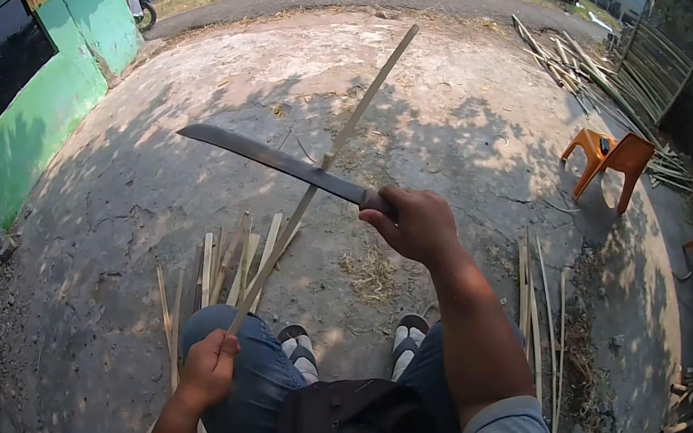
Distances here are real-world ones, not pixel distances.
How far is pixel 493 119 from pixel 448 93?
0.890 feet

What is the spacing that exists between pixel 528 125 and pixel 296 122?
1124mm

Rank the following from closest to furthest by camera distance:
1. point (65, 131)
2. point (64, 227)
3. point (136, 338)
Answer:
point (136, 338) → point (64, 227) → point (65, 131)

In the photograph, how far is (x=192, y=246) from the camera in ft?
2.92

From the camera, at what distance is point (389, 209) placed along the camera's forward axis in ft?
1.28

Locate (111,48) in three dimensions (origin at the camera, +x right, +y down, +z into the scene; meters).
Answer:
(-1.965, -1.558, 1.658)

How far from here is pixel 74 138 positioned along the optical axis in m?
1.25

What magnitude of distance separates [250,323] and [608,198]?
1523mm

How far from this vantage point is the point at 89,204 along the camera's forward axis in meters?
0.96

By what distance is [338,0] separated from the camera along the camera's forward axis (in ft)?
7.11

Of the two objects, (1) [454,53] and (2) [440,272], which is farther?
(1) [454,53]

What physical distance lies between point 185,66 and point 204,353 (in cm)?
210.0

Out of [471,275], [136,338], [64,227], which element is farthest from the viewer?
[64,227]

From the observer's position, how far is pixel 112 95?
157.9 centimetres

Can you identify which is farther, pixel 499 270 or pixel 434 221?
pixel 499 270

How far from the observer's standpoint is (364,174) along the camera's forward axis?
1.07 meters

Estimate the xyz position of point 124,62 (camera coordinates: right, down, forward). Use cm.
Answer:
(-186.3, -141.7, 177.8)

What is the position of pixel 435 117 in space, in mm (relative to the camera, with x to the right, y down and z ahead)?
(404, -451, 1253)

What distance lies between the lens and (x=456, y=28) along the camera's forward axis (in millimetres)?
1891

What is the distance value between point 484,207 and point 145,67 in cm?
260.0

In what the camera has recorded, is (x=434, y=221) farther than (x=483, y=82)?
No

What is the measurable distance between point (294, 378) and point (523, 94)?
5.755ft

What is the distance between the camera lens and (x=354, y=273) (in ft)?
2.88
